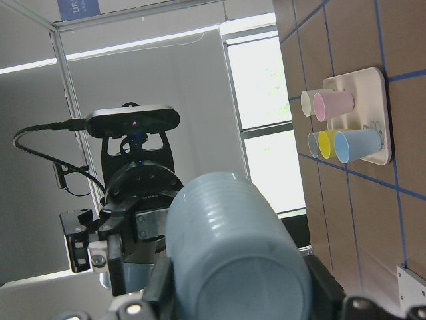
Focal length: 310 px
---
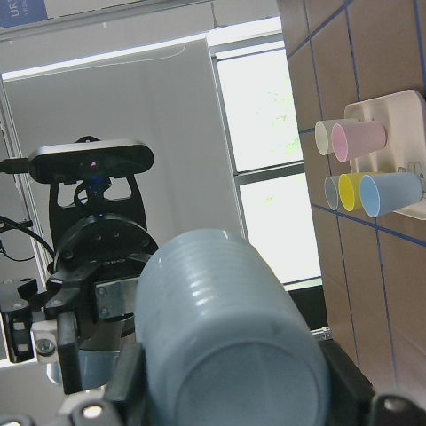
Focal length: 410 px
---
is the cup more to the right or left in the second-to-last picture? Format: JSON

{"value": "right"}

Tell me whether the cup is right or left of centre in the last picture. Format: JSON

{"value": "right"}

